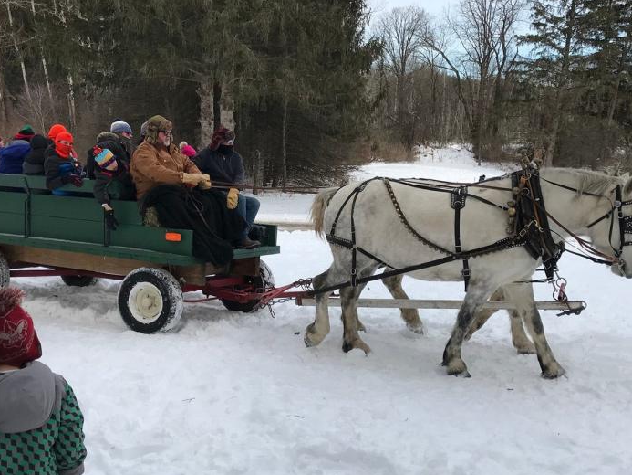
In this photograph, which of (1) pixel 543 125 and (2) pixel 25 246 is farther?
(1) pixel 543 125

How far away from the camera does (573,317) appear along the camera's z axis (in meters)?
6.64

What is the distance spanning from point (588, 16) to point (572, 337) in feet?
88.7

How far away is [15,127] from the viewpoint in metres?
27.9

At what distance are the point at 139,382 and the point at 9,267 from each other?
3.68m

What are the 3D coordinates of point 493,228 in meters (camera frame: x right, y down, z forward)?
(1.48, -0.07, 4.87)

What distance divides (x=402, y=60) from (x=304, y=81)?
31700 millimetres

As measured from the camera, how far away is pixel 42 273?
7.37 meters

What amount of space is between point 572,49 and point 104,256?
94.0 feet

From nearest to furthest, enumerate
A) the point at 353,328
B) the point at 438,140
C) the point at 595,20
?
the point at 353,328 < the point at 595,20 < the point at 438,140

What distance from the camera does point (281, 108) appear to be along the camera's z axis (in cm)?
2004

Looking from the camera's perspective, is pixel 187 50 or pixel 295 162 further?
pixel 295 162

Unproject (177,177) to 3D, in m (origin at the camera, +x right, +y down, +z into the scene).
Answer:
(-1.31, -0.57, 5.79)

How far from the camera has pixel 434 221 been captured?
508cm

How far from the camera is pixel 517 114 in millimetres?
31109

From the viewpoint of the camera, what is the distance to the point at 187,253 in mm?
5832

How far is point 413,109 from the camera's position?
4433 centimetres

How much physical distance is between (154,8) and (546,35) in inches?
850

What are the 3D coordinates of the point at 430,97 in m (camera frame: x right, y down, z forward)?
(9.13, -11.09, 46.97)

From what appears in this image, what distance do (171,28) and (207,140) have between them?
12.5ft

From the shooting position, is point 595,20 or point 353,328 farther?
point 595,20

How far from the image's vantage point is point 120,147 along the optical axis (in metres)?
6.41

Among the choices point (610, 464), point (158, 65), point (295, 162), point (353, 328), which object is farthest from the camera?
point (295, 162)
